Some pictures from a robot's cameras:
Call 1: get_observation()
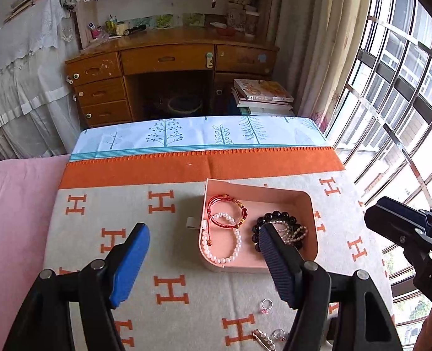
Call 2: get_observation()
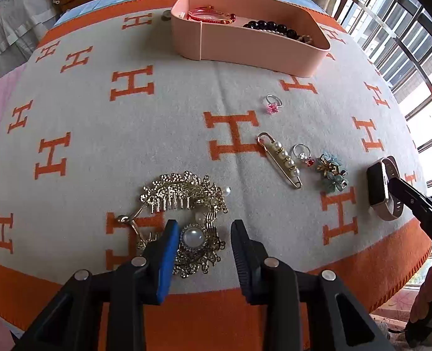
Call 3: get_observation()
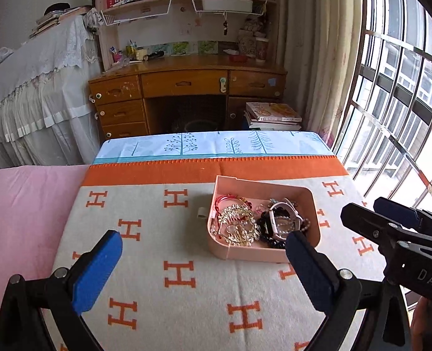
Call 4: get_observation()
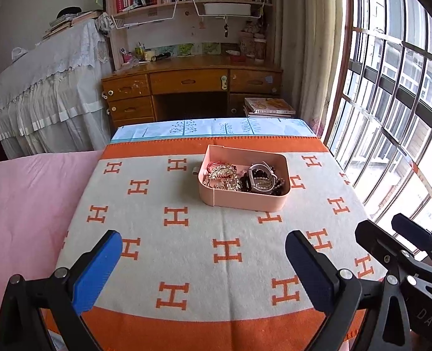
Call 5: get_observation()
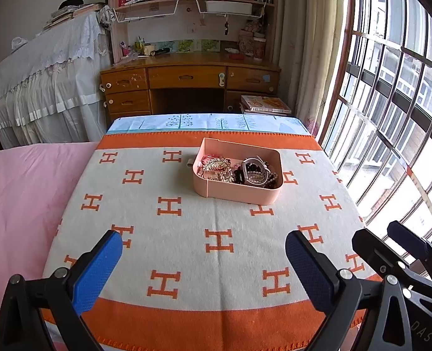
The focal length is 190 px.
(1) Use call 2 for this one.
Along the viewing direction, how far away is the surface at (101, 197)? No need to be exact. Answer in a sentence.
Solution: The z-distance from the camera to the surface at (101, 197) is 0.13 m.
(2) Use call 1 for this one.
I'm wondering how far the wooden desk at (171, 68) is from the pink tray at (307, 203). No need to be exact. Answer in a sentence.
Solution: The actual distance between the pink tray at (307, 203) and the wooden desk at (171, 68) is close to 0.92 m.
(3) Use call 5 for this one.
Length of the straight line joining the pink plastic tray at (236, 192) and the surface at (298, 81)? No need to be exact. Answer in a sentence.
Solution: The estimated distance from the surface at (298, 81) to the pink plastic tray at (236, 192) is 0.89 m.
